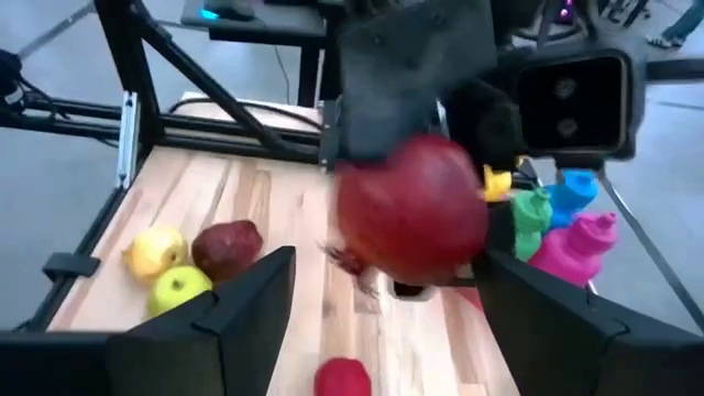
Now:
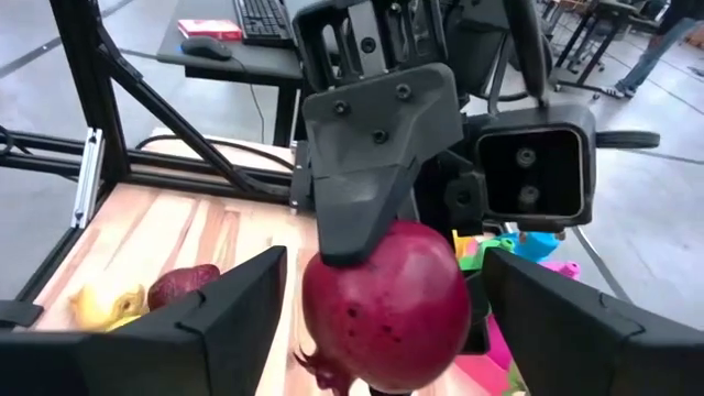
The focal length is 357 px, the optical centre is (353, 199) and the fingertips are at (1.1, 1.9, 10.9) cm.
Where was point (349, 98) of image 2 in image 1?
[385, 29]
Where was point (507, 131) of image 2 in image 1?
[548, 62]
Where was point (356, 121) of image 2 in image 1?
[391, 50]
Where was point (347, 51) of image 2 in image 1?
out of view
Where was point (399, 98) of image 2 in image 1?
[433, 25]
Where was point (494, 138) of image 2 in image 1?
[533, 69]
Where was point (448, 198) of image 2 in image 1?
[481, 132]
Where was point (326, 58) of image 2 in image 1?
out of view
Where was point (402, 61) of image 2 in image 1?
out of view
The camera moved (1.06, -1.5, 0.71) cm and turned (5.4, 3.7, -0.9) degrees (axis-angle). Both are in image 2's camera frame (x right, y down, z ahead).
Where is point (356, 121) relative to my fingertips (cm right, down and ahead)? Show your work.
Match in image 1: (391, 50)
Lens distortion: small
Corrected for the turn = (391, 50) rotated by (-5.4, -3.7, 0.9) degrees = (369, 89)
Parallax in y = 89 - 121 = -32 px
Pixels from centre = 89 - 199 = -110 px
Depth = (focal length * move down - pixels from centre * move ahead) / parallax = (357 * (-1.5) - (-110) * 0.71) / (-32) = (-535.5 - (-78.1)) / (-32) = -457.4 / (-32) = 14.3 cm
Right of the camera = (x - centre x) * depth / focal length = (356 - 353) * 14.3 / 357 = 0.1 cm
Down from the camera = (y - centre y) * depth / focal length = (121 - 199) * 14.3 / 357 = -3.1 cm
Offset = (right, down, depth) - fingertips = (0.1, -3.1, 14.3) - (1.1, 1.9, 10.9) = (-1.0, -5.0, 3.4) cm
Would closing now pinch that exact spot? no
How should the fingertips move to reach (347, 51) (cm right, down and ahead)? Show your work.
Match in image 1: out of view, so can't triangulate
Depth by eye ≈ 14.8 cm
Right of the camera = (x - centre x) * depth / focal length = (347 - 353) * 14.8 / 357 = -0.2 cm
Down from the camera = (y - centre y) * depth / focal length = (51 - 199) * 14.8 / 357 = -6.1 cm
Offset = (right, down, depth) - fingertips = (-0.2, -6.1, 14.8) - (1.1, 1.9, 10.9) = (-1.3, -8.0, 3.9) cm
Would closing now pinch that exact spot? no
